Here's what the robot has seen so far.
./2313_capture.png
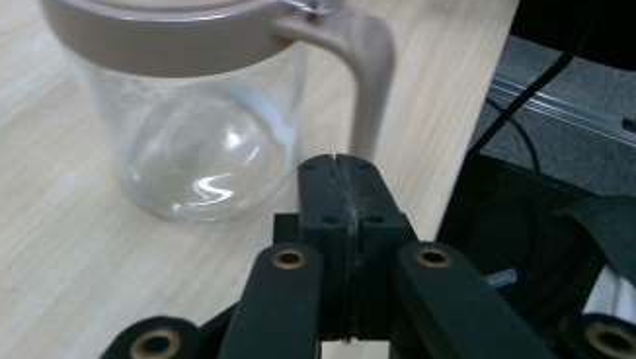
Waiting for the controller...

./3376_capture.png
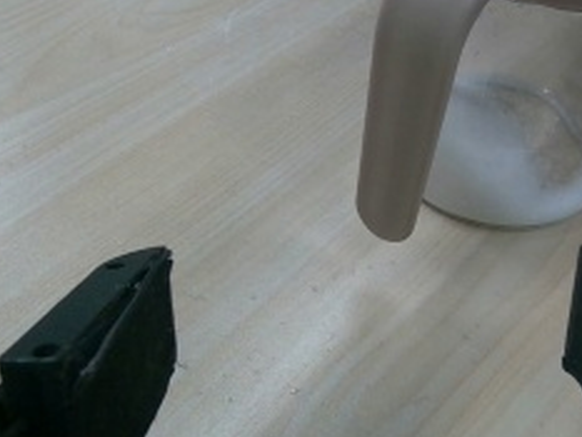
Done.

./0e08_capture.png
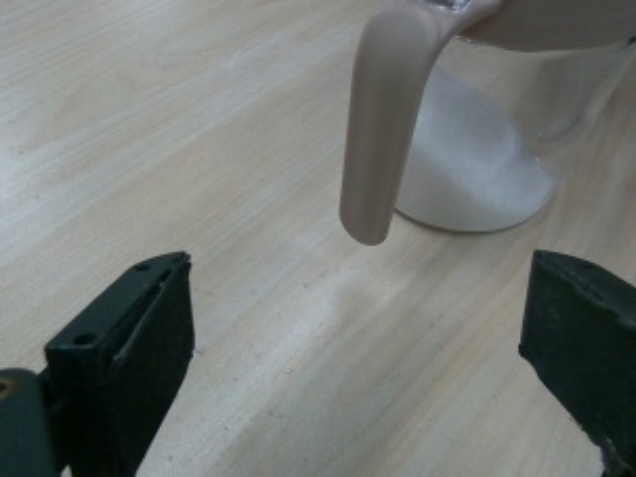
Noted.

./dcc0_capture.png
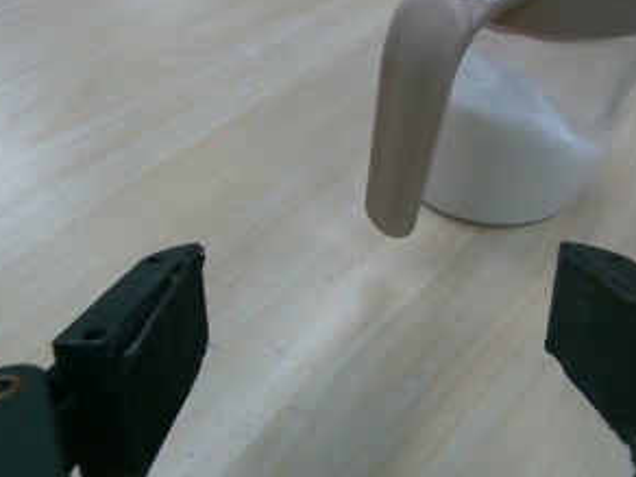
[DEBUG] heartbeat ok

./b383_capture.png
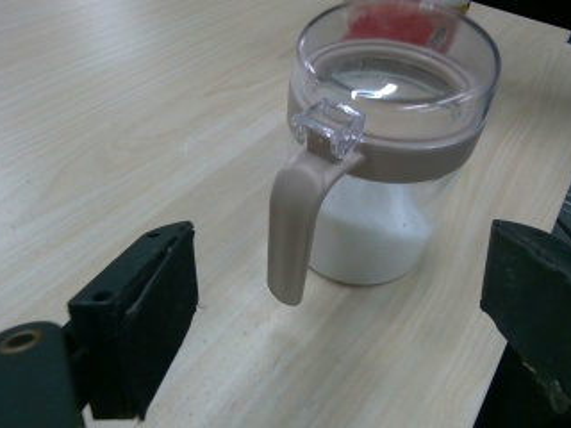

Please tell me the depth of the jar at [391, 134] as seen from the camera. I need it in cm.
13.1 centimetres.
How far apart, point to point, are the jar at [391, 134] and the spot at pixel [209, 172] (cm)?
14.8 centimetres.
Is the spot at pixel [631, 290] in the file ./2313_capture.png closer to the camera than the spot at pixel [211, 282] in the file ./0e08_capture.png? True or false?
False.
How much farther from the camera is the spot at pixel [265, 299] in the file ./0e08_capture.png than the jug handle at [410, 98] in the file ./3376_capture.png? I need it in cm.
5.0 centimetres.
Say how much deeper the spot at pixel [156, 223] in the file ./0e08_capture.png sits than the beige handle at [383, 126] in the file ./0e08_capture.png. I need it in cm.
6.8 centimetres.
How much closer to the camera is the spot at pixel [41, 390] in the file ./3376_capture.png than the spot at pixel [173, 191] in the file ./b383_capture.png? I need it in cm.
17.3 centimetres.
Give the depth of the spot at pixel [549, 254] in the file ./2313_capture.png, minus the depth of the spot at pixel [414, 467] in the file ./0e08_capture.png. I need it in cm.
17.6 centimetres.
